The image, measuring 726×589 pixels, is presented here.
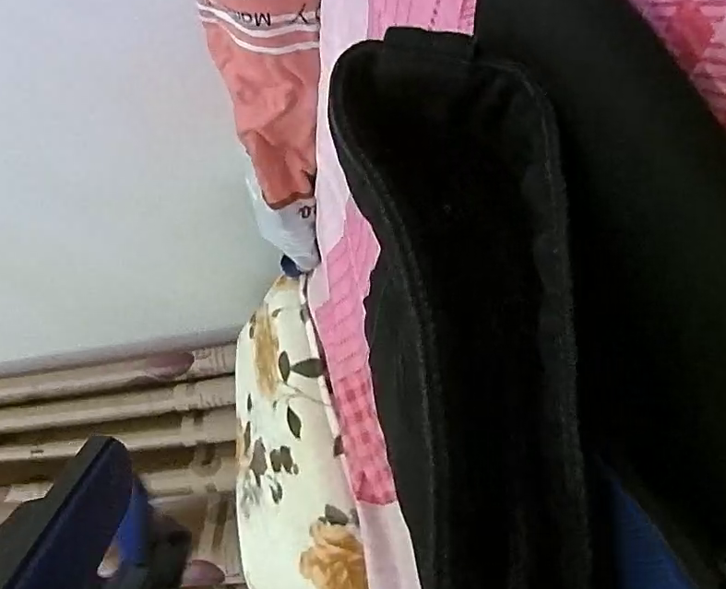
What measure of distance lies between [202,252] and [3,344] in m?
0.62

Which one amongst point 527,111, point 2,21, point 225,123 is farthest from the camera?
point 225,123

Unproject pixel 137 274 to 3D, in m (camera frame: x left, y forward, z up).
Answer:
(0.467, 1.117, 0.040)

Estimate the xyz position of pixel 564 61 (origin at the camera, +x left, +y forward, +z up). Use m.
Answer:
(-0.046, 0.115, 0.052)

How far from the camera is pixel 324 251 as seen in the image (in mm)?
809

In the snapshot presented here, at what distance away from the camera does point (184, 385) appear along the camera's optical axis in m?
1.39

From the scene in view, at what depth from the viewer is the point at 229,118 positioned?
32.60 inches

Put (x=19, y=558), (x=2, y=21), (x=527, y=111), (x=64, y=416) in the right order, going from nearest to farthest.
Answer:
1. (x=19, y=558)
2. (x=527, y=111)
3. (x=2, y=21)
4. (x=64, y=416)

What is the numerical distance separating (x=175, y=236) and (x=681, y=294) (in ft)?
3.41

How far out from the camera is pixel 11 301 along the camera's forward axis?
1075 millimetres

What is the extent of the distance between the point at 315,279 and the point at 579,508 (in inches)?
32.66

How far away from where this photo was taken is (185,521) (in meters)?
1.30

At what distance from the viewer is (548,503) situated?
0.10 metres

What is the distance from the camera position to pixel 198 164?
0.90 m

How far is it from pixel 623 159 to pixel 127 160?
873 mm

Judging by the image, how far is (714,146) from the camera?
0.296ft

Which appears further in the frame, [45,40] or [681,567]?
[45,40]

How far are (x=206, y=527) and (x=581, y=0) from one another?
1.42 meters

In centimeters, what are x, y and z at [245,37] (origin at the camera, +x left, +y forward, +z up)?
(12.0, 53.5, 26.5)

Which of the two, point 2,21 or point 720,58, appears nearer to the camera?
point 720,58

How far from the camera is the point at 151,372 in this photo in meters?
1.39

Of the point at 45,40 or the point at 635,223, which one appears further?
the point at 45,40

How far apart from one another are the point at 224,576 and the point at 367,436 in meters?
0.80
